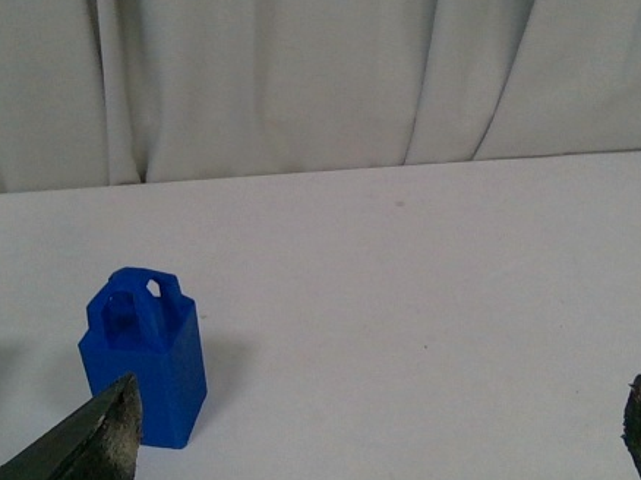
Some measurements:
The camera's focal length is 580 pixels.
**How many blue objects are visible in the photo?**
There is one blue object.

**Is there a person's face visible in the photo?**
No, there is no person's face visible in the photo.

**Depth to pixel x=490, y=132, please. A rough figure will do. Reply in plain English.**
Around 25 inches.

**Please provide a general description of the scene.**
A blue object with an angular body and a loop-like top stands on a plain, pale surface. Behind the surface hangs a light grey fabric with vertical folds. Dark, worn-looking gripper tips are partly visible at the lower left and right edges.

